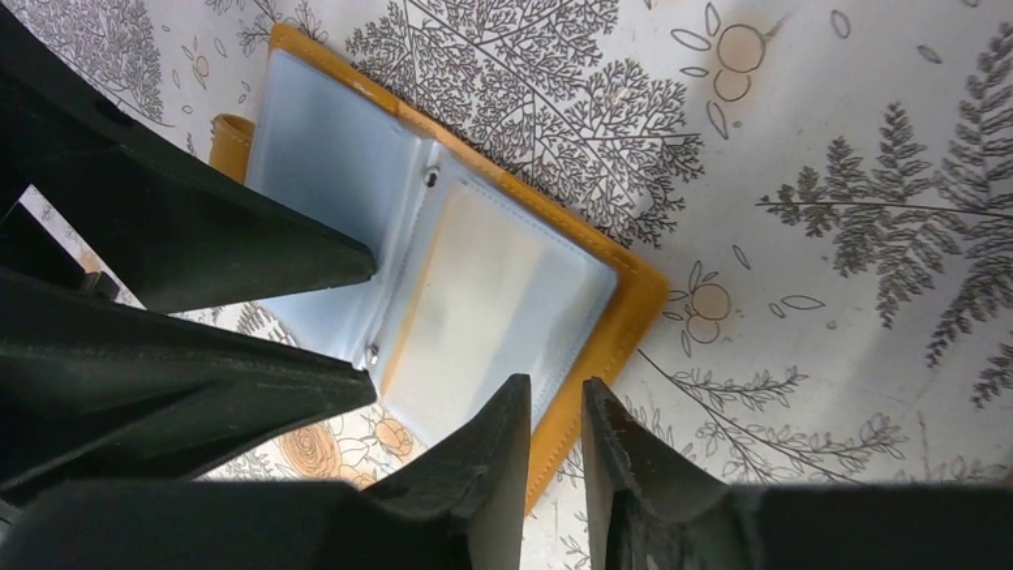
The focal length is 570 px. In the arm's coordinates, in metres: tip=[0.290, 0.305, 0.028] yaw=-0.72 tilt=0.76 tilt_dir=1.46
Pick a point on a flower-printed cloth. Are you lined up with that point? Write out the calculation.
Flower-printed cloth: at (838, 153)
Spot straight below the gripper: (583, 368)
Gap right in the image ≈ 0.060 m
Gap up in the image ≈ 0.059 m
Image right, in the arm's axes = (cos(yaw), sin(yaw)) = (cos(-0.72), sin(-0.72)) = (0.752, -0.659)
Image up, in the arm's axes = (-sin(yaw), cos(yaw)) = (0.659, 0.752)
Move = gap right · image right + gap up · image up = 0.060 · (0.752, -0.659) + 0.059 · (0.659, 0.752) = (0.084, 0.005) m
Target = tip + move = (0.290, 0.305) + (0.084, 0.005) = (0.374, 0.310) m
Length of the move = √(0.084² + 0.005²) = 0.084 m
Lined up (within 0.02 m)? 0.084 ≥ 0.02, so no
